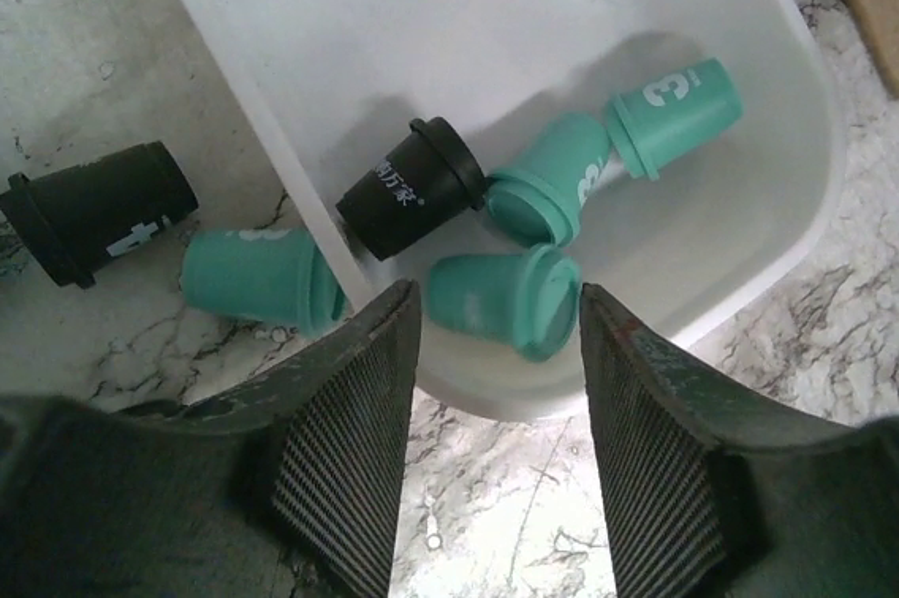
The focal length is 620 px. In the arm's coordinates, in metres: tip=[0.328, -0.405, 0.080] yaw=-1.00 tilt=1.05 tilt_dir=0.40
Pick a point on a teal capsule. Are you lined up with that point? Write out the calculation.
Teal capsule: pixel (504, 298)
Where the gripper would land if lowered vertically: (442, 299)
Offset right in the picture ≈ 0.016 m
Offset up in the picture ≈ -0.001 m
Picture right, in the arm's axes = (cos(yaw), sin(yaw)) = (cos(-1.00), sin(-1.00)) = (0.540, -0.841)
Picture up, in the arm's axes = (-sin(yaw), cos(yaw)) = (0.841, 0.540)
Move = offset right × picture right + offset up × picture up = 0.016 × (0.540, -0.841) + (-0.001) × (0.841, 0.540) = (0.008, -0.014) m
New position = tip + move = (0.328, -0.405) + (0.008, -0.014) = (0.336, -0.419) m
Distance to move = √(0.008² + (-0.014)²) = 0.016 m
Lined up (within 0.02 m)? 0.016 < 0.02, so yes
